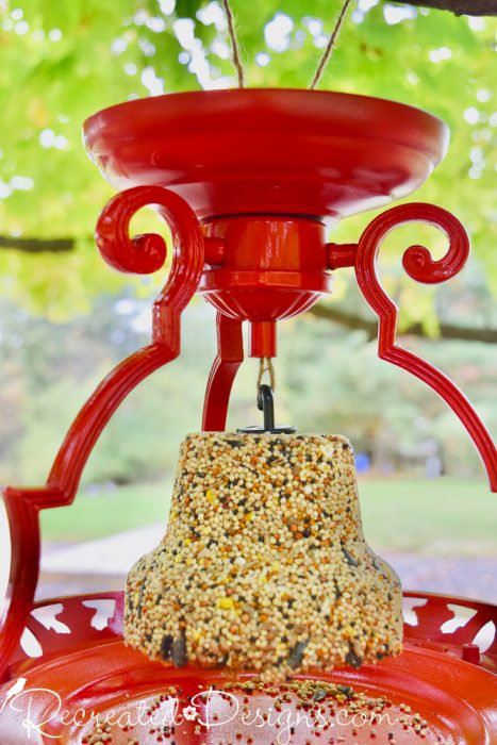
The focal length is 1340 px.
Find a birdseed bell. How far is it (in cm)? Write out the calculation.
Position in the image: (265, 562)
Edges: (142, 558), (393, 570)
Span in pixels = √((393 - 142)² + (570 - 558)²) = 251 px
True span ≈ 9.9 cm
Distance = focal length × true span / span in pixels = 1340 × 9.9 / 251 = 52.9 cm
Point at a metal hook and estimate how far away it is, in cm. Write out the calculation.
Position in the image: (267, 414)
Edges: (263, 384), (270, 432)
Span in pixels = √((270 - 263)² + (432 - 384)²) = 49 px
True span ≈ 2.1 cm
Distance = focal length × true span / span in pixels = 1340 × 2.1 / 49 = 57.4 cm
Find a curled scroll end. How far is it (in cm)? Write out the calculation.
Position in the image: (120, 238)
Edges: (118, 194), (139, 274)
Span in pixels = √((139 - 118)² + (274 - 194)²) = 83 px
True span ≈ 3.2 cm
Distance = focal length × true span / span in pixels = 1340 × 3.2 / 83 = 51.7 cm
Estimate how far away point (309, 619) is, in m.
0.505
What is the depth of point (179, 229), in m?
0.539
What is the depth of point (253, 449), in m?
0.535
